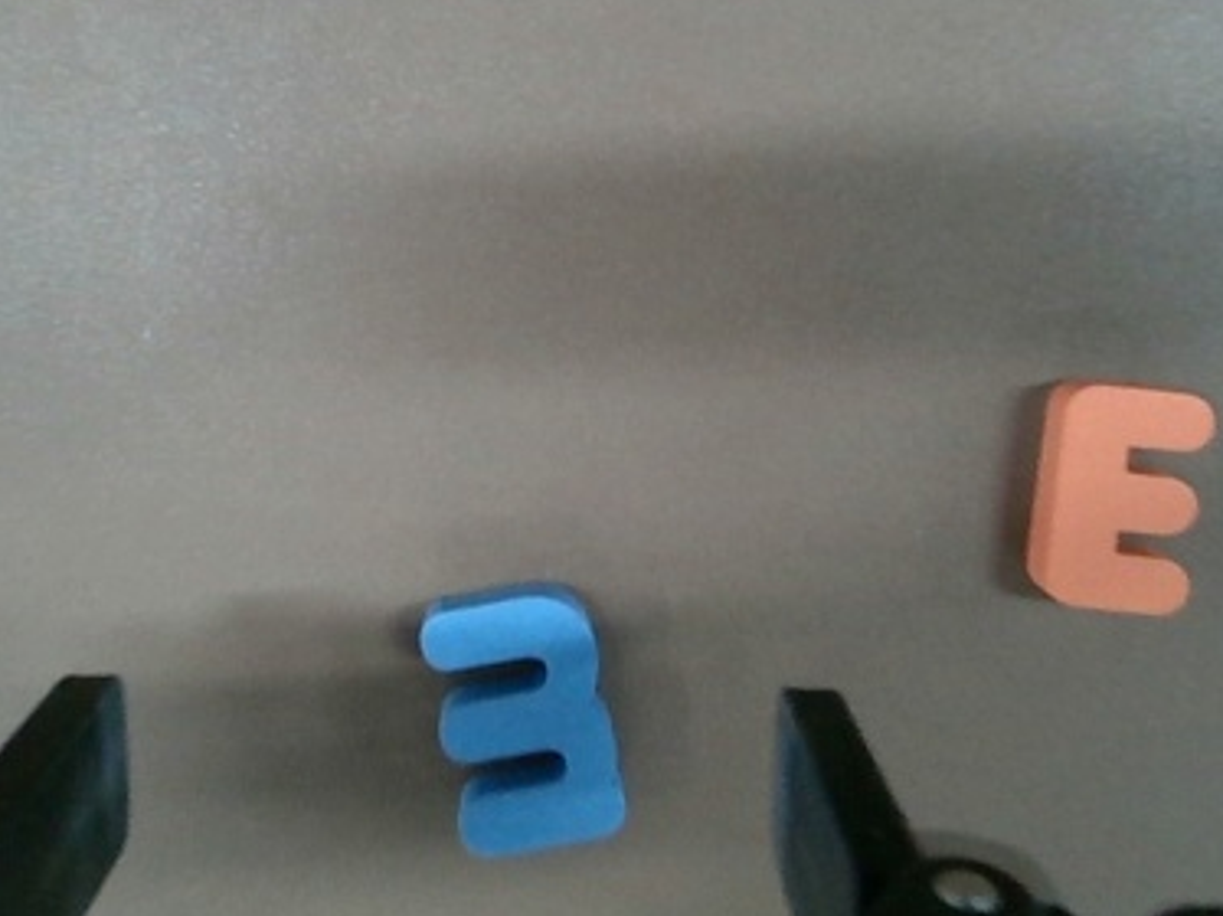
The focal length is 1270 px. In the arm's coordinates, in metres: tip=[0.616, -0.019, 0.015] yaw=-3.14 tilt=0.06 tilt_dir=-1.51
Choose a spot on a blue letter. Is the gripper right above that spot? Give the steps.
Blue letter: pixel (528, 721)
Spot straight below the gripper: (458, 716)
Error right in the image ~ 0.010 m
Error up in the image ~ -0.001 m
Image right, in the arm's axes = (cos(yaw), sin(yaw)) = (cos(-3.14), sin(-3.14)) = (-1.000, -0.002)
Image up, in the arm's axes = (-sin(yaw), cos(yaw)) = (0.002, -1.000)
Move = error right * image right + error up * image up = 0.010 * (-1.000, -0.002) + (-0.001) * (0.002, -1.000) = (-0.010, 0.001) m
New position = tip + move = (0.616, -0.019) + (-0.010, 0.001) = (0.606, -0.018) m
Length of the move = sqrt((-0.010)**2 + 0.001**2) = 0.010 m
Lined up (within 0.02 m)? 0.010 < 0.02, so yes
